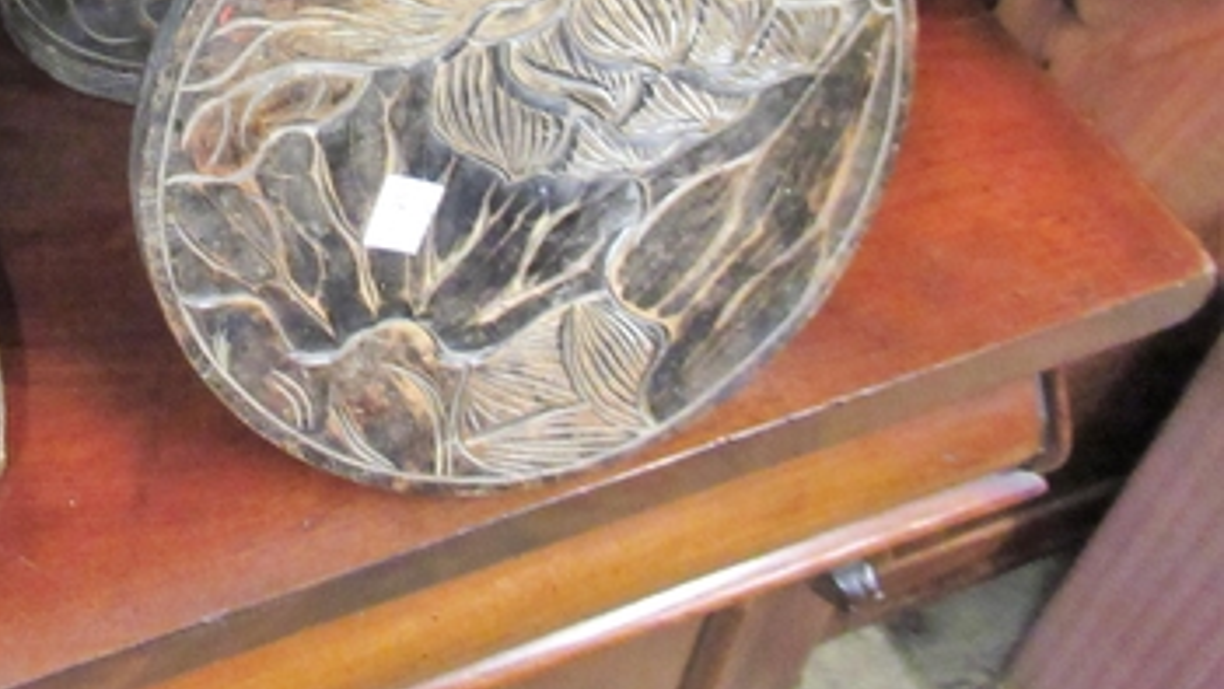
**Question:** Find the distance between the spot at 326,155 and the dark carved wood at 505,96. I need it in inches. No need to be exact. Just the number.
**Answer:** 3

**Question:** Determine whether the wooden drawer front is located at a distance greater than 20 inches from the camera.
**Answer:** yep

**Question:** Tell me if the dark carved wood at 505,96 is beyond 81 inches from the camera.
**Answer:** nope

